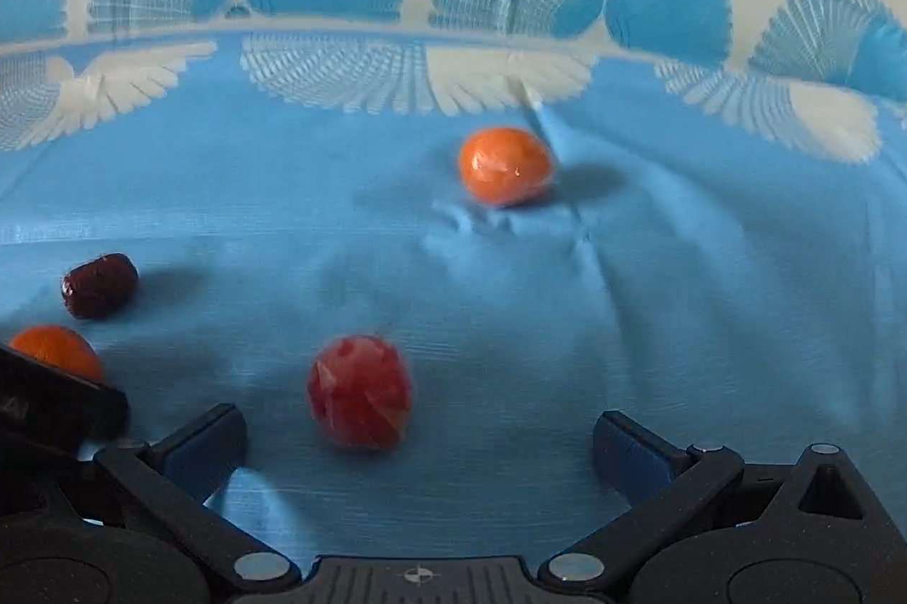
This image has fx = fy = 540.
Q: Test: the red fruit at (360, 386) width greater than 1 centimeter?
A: yes
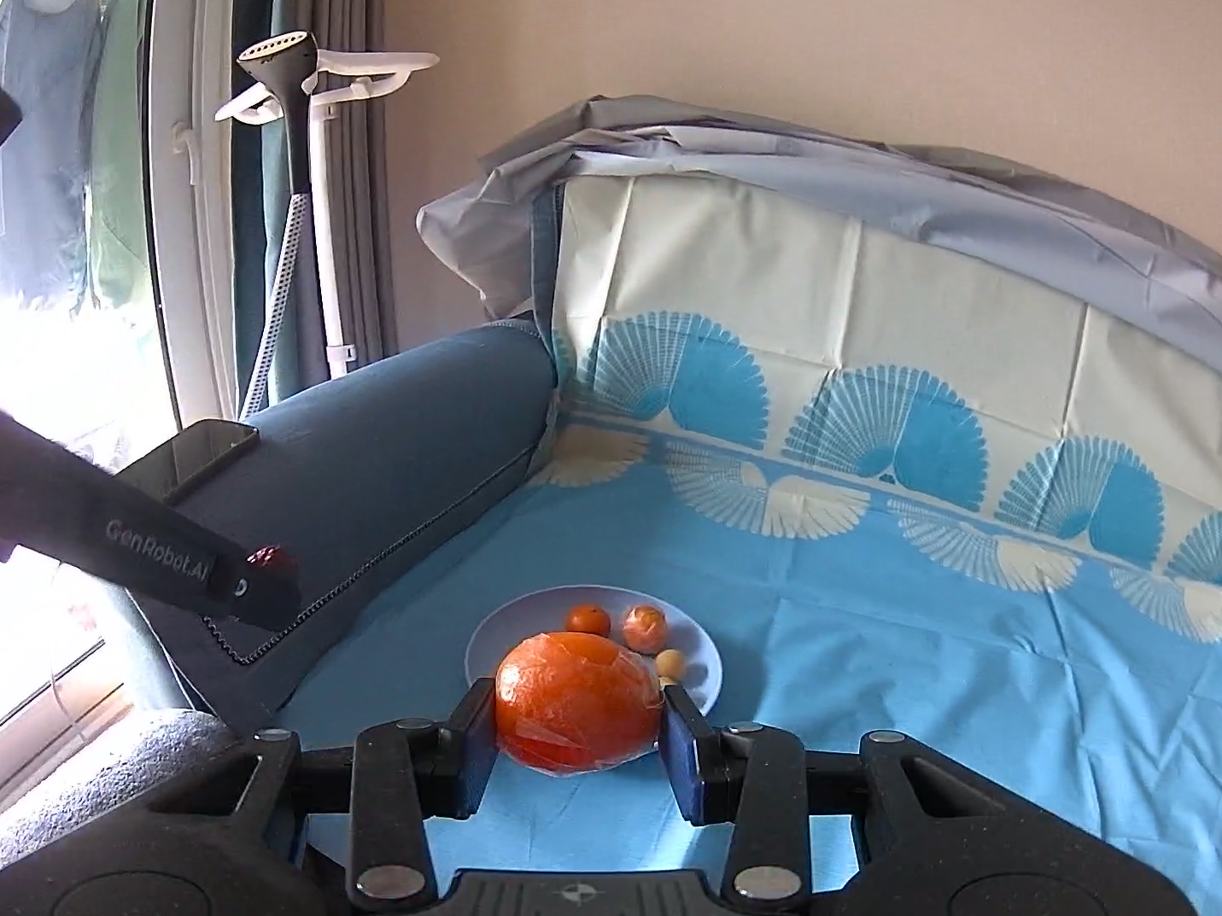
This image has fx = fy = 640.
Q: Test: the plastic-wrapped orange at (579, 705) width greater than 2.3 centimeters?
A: yes
